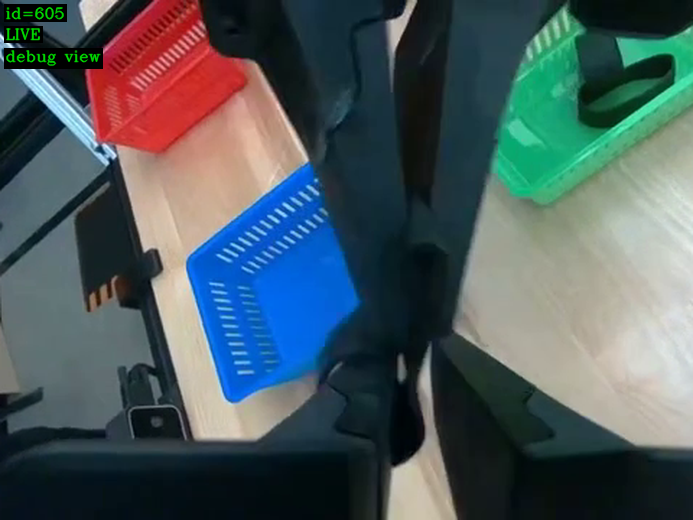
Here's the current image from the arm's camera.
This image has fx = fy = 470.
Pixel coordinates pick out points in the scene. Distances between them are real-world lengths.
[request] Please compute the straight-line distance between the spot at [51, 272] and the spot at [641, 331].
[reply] 220.4 centimeters
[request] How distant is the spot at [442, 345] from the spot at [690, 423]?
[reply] 20.9 centimeters
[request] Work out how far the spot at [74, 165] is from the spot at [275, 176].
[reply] 208.3 centimeters
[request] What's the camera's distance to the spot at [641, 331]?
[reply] 24.0 centimeters
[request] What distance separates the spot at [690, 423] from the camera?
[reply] 22.0 centimeters
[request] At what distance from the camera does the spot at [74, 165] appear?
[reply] 210.9 centimeters
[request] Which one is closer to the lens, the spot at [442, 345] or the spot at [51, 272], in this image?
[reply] The spot at [442, 345]
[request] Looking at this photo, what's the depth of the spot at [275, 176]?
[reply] 39.7 centimeters
